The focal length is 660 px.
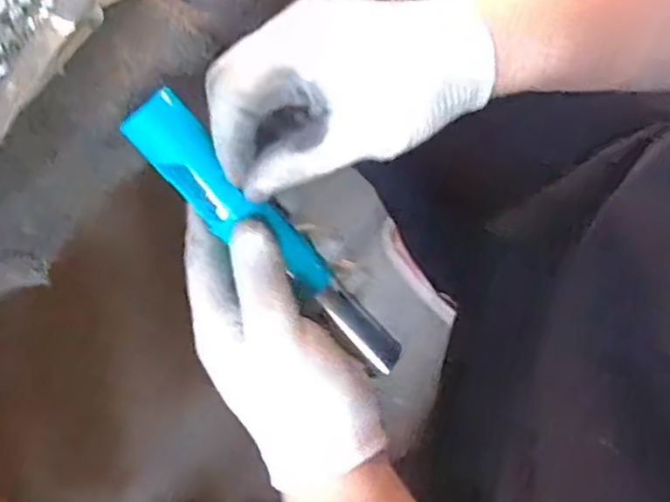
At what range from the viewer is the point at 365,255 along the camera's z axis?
3.198 feet

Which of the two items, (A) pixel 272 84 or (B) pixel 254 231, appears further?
(B) pixel 254 231

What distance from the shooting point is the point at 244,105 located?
26.3cm

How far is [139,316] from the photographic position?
3.127 ft

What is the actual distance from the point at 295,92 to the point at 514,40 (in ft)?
0.316

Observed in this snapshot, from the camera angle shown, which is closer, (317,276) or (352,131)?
(352,131)

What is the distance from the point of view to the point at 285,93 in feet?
0.862

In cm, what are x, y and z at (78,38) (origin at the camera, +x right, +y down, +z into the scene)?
(-12.0, -9.9, 29.4)

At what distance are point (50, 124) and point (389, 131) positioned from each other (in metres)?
0.153

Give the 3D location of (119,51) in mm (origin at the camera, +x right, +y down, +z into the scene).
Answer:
(-103, -95, 303)

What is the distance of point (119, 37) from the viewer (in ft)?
1.000

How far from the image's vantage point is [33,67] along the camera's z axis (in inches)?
11.41

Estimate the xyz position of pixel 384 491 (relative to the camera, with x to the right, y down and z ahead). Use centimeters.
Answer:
(2.1, 10.7, 30.6)

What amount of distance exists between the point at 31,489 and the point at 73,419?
10.2 cm

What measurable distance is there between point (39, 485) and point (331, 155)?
0.708m

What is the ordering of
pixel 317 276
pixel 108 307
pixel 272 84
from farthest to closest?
pixel 108 307 → pixel 317 276 → pixel 272 84

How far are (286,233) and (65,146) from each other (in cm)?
11.1

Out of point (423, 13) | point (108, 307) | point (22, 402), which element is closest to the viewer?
point (423, 13)

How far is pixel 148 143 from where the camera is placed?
292 mm

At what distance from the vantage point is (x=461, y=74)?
0.279 metres

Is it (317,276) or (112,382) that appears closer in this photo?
(317,276)

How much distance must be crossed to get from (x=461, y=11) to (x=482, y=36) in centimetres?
1.6

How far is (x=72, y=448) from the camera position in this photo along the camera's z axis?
84.1 cm
